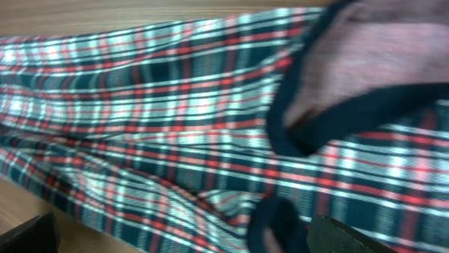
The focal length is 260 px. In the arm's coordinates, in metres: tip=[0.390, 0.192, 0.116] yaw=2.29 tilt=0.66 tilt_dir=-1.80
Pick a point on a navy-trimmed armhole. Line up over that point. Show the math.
Navy-trimmed armhole: pixel (373, 109)
Going straight down, the gripper lands at: (250, 190)
Gap right in the picture ≈ 0.079 m
Gap up in the picture ≈ 0.055 m
Picture right, in the arm's axes = (cos(yaw), sin(yaw)) = (cos(2.29), sin(2.29)) = (-0.659, 0.752)
Picture up, in the arm's axes = (-sin(yaw), cos(yaw)) = (-0.752, -0.659)
Move = gap right × picture right + gap up × picture up = 0.079 × (-0.659, 0.752) + 0.055 × (-0.752, -0.659) = (-0.093, 0.023) m
Goal = tip + move = (0.390, 0.192) + (-0.093, 0.023) = (0.297, 0.215) m
Length of the move = √((-0.093)² + 0.023²) = 0.096 m
Lined up already (within 0.02 m)? 0.096 ≥ 0.02, so no
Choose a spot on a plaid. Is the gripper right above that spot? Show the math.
Plaid: pixel (122, 120)
Going straight down, the gripper lands at: (250, 190)
Gap right in the picture ≈ -0.126 m
Gap up in the picture ≈ 0.060 m
Picture right, in the arm's axes = (cos(yaw), sin(yaw)) = (cos(2.29), sin(2.29)) = (-0.659, 0.752)
Picture up, in the arm's axes = (-sin(yaw), cos(yaw)) = (-0.752, -0.659)
Move = gap right × picture right + gap up × picture up = -0.126 × (-0.659, 0.752) + 0.060 × (-0.752, -0.659) = (0.038, -0.134) m
Goal = tip + move = (0.390, 0.192) + (0.038, -0.134) = (0.428, 0.058) m
Length of the move = √(0.038² + (-0.134)²) = 0.139 m
Lined up (within 0.02 m)? 0.139 ≥ 0.02, so no
